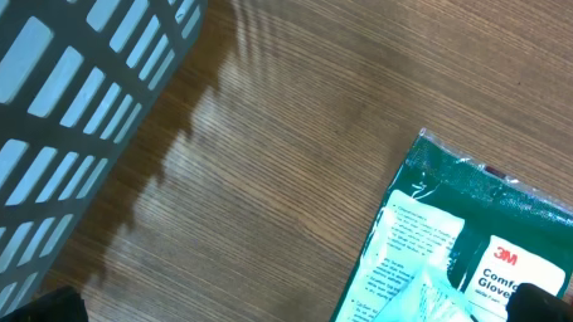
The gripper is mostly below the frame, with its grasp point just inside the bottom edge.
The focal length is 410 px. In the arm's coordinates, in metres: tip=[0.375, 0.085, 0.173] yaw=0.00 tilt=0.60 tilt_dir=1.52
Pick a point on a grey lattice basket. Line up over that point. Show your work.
Grey lattice basket: pixel (48, 23)
Where the gripper would land: (288, 251)
Offset right in the image ~ -0.074 m
Offset up in the image ~ 0.077 m
Image right, in the arm's axes = (cos(yaw), sin(yaw)) = (cos(0.00), sin(0.00)) = (1.000, 0.000)
Image up, in the arm's axes = (-sin(yaw), cos(yaw)) = (0.000, 1.000)
Move = offset right * image right + offset up * image up = -0.074 * (1.000, 0.000) + 0.077 * (0.000, 1.000) = (-0.074, 0.077) m
Target = tip + move = (0.375, 0.085) + (-0.074, 0.077) = (0.301, 0.162) m
Distance to move = sqrt((-0.074)**2 + 0.077**2) = 0.107 m
Lined up to begin with (within 0.02 m)? 0.107 >= 0.02, so no
